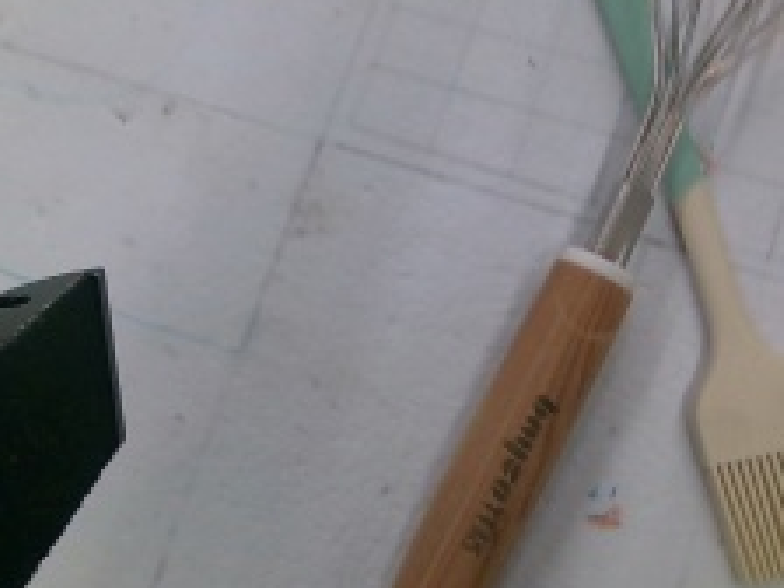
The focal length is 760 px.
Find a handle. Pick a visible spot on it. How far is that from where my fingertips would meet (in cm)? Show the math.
Where the fingertips would meet: at (470, 308), depth ~ 11.4 cm
Handle: at (512, 442), depth ~ 17.5 cm
Ahead = object depth - fingertip depth = 17.5 - 11.4 = 6.1 cm
Right of the fingertips ~ 1.5 cm
Down from the fingertips ~ 3.5 cm
Straight-line distance = sqrt(ahead**2 + right**2 + down**2) = sqrt(6.1**2 + 1.5**2 + 3.5**2) = 7.2 cm
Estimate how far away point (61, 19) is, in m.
0.233
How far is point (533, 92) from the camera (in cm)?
21.5
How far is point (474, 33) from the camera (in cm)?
22.0
